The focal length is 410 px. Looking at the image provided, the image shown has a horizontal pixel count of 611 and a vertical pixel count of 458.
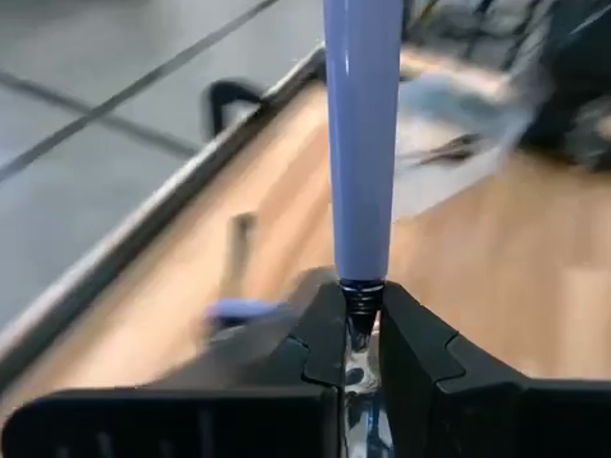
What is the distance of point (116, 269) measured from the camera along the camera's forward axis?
15.73 inches

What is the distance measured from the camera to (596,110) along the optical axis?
52.7cm

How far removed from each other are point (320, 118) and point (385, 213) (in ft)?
1.70

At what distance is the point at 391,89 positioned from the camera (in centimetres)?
8.7

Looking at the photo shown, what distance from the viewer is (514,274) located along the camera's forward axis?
1.399 ft

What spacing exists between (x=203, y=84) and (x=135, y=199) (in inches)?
35.27

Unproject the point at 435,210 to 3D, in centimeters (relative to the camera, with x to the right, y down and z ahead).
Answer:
(15.5, -2.2, 48.3)

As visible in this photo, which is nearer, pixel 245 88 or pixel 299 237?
pixel 299 237

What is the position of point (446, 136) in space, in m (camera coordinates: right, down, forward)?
(0.194, -0.127, 0.560)

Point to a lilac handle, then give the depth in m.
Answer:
[363, 127], 0.088 m

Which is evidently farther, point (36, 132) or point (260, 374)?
point (36, 132)

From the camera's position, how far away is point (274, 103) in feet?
1.88

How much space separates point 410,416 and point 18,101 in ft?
8.31

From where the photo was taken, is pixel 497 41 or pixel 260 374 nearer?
pixel 260 374

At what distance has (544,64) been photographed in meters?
0.52

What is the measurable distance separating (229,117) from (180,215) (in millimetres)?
189

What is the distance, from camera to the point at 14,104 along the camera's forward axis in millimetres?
2040

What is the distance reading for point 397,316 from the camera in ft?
0.27
